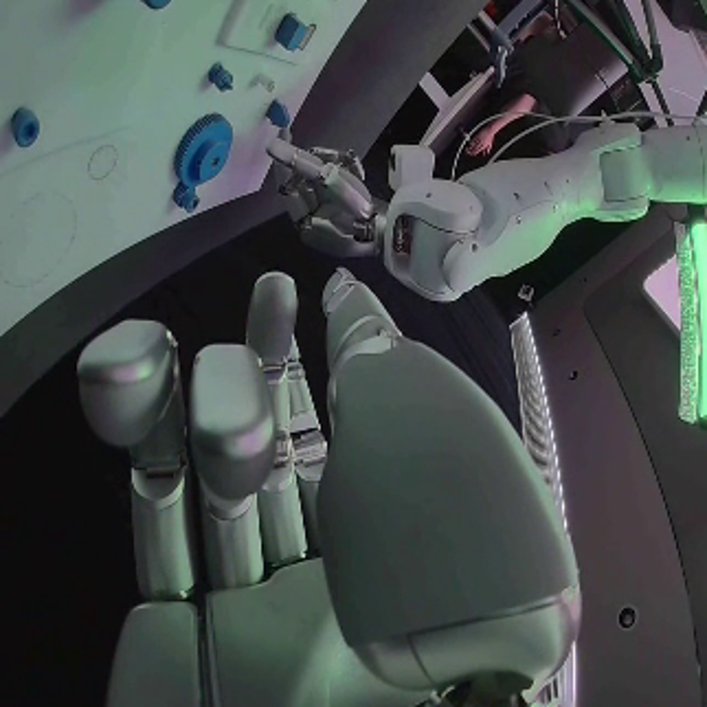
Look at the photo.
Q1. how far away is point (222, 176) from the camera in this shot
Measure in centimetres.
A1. 29.4 cm

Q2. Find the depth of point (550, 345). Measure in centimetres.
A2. 200.1 cm

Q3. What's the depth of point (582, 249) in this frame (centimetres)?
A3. 217.5 cm

